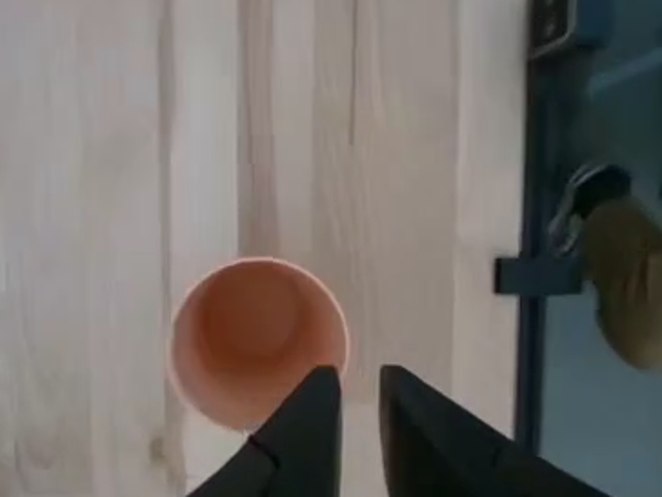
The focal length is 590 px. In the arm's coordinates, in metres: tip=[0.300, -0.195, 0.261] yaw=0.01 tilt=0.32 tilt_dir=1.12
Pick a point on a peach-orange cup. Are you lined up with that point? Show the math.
Peach-orange cup: at (259, 323)
Where the gripper would land: (263, 297)
Gap right in the image ≈ -0.003 m
Gap up in the image ≈ -0.017 m
Image right, in the arm's axes = (cos(yaw), sin(yaw)) = (cos(0.01), sin(0.01)) = (1.000, 0.010)
Image up, in the arm's axes = (-sin(yaw), cos(yaw)) = (-0.010, 1.000)
Move = gap right · image right + gap up · image up = -0.003 · (1.000, 0.010) + (-0.017) · (-0.010, 1.000) = (-0.003, -0.017) m
Target = tip + move = (0.300, -0.195) + (-0.003, -0.017) = (0.297, -0.212) m
Distance to move = √((-0.003)² + (-0.017)²) = 0.017 m
Lined up (within 0.02 m)? 0.017 < 0.02, so yes
